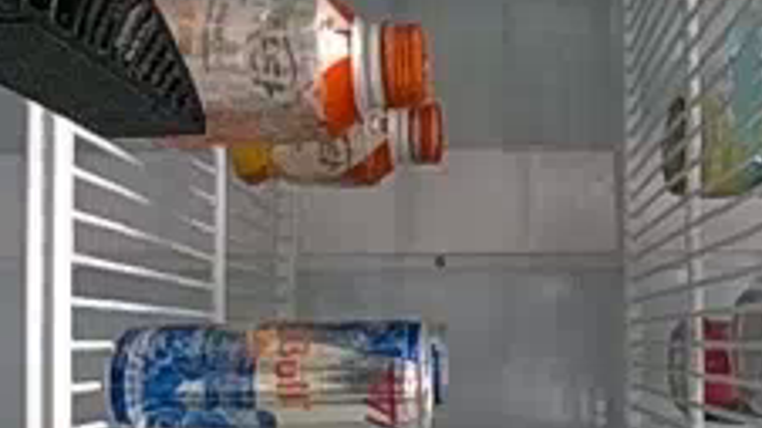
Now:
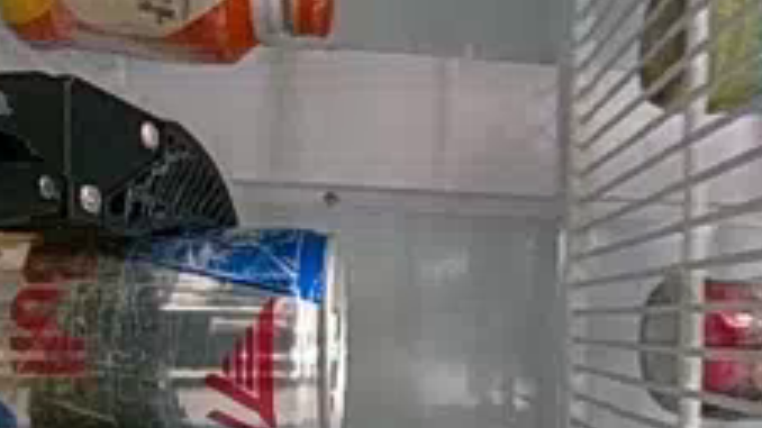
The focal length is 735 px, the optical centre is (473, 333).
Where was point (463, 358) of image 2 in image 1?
[547, 381]
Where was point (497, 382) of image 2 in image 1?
[574, 398]
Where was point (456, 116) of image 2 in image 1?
[536, 195]
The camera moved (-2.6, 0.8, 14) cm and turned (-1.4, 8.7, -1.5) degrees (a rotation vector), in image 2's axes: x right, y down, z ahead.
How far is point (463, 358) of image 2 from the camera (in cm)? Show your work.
Match in image 1: (547, 381)
Lens distortion: small
With the camera's turn undone = (547, 381) rotated by (1.4, -8.7, 1.5) degrees = (434, 363)
Shift in x = 434 - 463 = -29 px
Pixels from centre = 434 - 473 = -39 px
Depth = (focal length * move right - pixels from centre * move ahead) / shift = (735 * (-2.6) - (-39) * 14) / (-29) = (-1911 - (-546)) / (-29) = -1365 / (-29) = 47.1 cm
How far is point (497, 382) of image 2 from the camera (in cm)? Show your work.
Match in image 1: (574, 398)
Lens distortion: small
With the camera's turn undone = (574, 398) rotated by (1.4, -8.7, 1.5) degrees = (460, 381)
Shift in x = 460 - 497 = -37 px
Pixels from centre = 460 - 473 = -13 px
Depth = (focal length * move right - pixels from centre * move ahead) / shift = (735 * (-2.6) - (-13) * 14) / (-37) = (-1911 - (-182)) / (-37) = -1729 / (-37) = 46.7 cm
